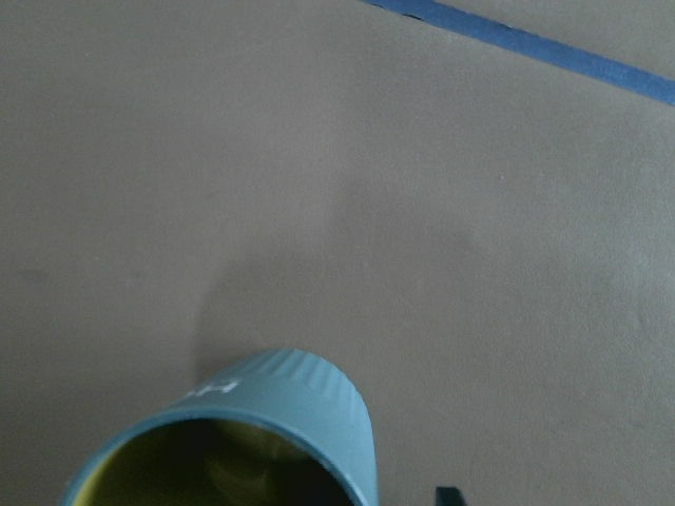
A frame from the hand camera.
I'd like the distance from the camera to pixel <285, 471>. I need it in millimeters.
206
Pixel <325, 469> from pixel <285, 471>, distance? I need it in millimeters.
17
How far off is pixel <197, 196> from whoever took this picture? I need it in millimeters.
219
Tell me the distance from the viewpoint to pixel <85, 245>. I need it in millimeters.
221
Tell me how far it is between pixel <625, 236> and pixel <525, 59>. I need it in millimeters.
88
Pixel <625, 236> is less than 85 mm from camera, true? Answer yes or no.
No.
